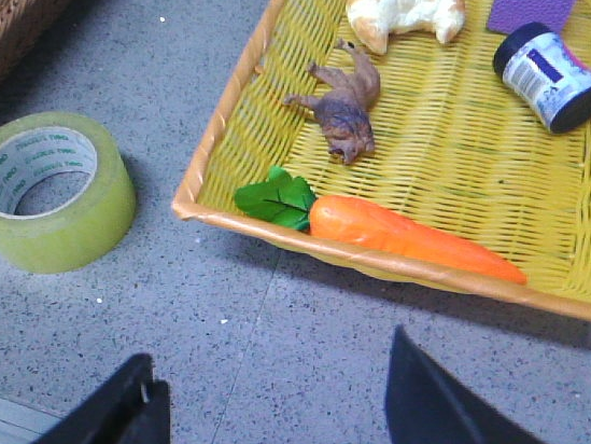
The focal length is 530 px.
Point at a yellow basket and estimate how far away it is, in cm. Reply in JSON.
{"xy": [466, 163], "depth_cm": 40.1}
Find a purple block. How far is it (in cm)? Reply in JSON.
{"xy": [502, 21], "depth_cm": 45.8}
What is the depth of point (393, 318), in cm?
34.7
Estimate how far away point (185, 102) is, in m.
0.461
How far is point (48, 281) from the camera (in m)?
0.375
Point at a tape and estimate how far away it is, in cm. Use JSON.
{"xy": [38, 147], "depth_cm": 39.7}
